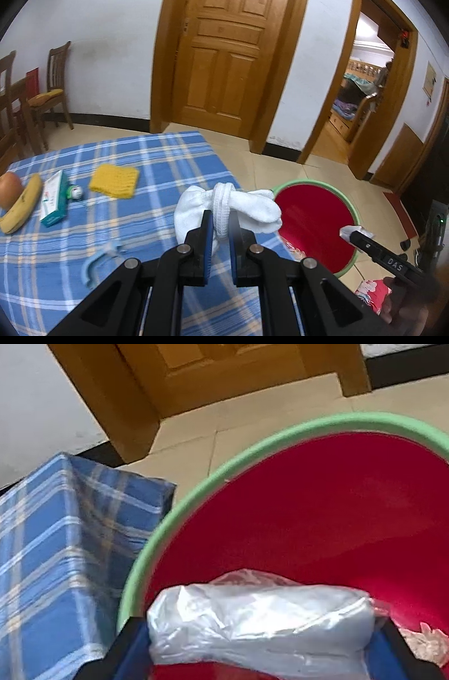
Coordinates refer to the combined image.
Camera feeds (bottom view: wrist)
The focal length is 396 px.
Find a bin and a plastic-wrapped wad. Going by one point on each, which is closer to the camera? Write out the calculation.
Bin: pixel (386, 527), depth ≈ 33.1 cm
Plastic-wrapped wad: pixel (263, 630), depth ≈ 10.8 cm
Depths: 10.8 < 33.1
Answer: plastic-wrapped wad
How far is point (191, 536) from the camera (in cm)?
30.5
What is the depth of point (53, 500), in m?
0.354
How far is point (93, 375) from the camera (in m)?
1.260
